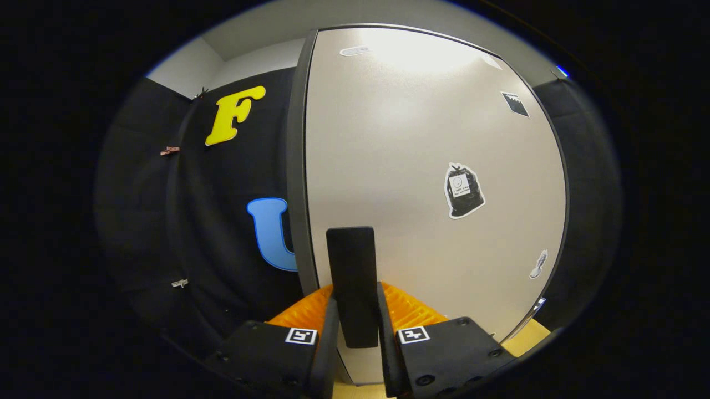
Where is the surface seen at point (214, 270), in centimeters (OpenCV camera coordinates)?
(-63.3, 32.2, 55.9)

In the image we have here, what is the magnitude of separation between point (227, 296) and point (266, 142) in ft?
2.603

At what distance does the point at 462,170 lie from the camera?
145mm

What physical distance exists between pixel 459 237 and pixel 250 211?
2.140 feet

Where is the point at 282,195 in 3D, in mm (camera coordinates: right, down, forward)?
(-270, -46, 595)

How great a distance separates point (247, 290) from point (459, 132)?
0.863 meters

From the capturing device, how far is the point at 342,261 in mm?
115

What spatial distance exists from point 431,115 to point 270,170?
0.591m

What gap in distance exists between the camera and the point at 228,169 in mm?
567

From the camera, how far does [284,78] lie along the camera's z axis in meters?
0.556

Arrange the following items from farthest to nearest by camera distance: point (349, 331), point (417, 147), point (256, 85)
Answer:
point (256, 85) > point (417, 147) > point (349, 331)

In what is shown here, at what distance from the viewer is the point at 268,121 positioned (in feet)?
1.872

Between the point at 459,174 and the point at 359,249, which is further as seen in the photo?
the point at 459,174

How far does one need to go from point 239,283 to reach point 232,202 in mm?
387

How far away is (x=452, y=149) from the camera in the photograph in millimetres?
144

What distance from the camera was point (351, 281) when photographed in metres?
0.115

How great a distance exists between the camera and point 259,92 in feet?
1.799

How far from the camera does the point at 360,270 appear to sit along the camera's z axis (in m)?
0.115

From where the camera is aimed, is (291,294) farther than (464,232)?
Yes

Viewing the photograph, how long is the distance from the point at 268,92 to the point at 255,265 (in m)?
0.823

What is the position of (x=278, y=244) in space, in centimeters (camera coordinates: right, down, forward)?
(-27.5, 14.6, 56.7)

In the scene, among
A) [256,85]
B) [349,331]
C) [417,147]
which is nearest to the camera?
[349,331]

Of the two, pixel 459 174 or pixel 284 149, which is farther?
pixel 284 149
